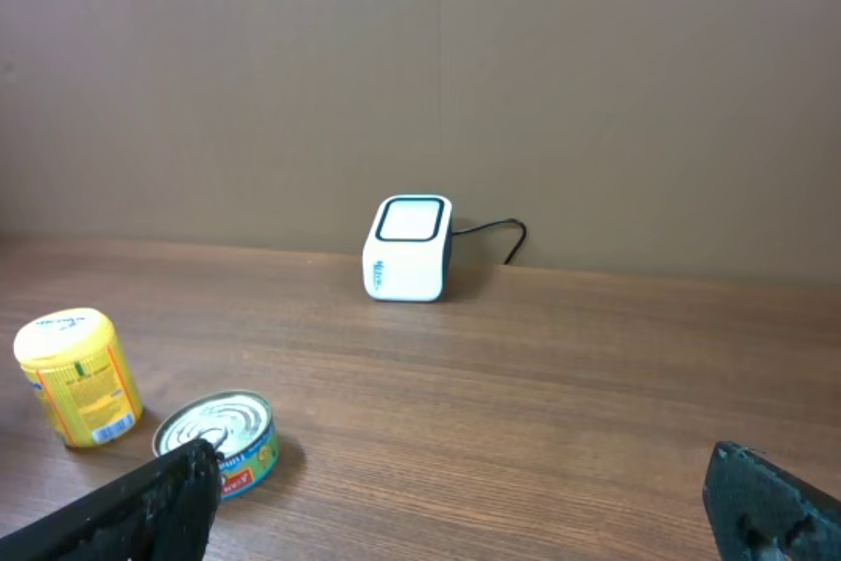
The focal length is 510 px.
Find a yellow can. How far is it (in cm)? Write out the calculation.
Location: (67, 345)
Edge pixels: (54, 314), (102, 442)
Span in the image = sqrt((102 - 54)^2 + (442 - 314)^2) = 137 px
Physical span: about 9.8 cm
Distance = focal length * physical span / span in the image = 510 * 9.8 / 137 = 36.5 cm
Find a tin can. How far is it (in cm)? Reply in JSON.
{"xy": [226, 419], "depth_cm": 34.0}
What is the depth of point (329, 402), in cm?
40.6
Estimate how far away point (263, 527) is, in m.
0.299
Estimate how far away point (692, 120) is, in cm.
54.2
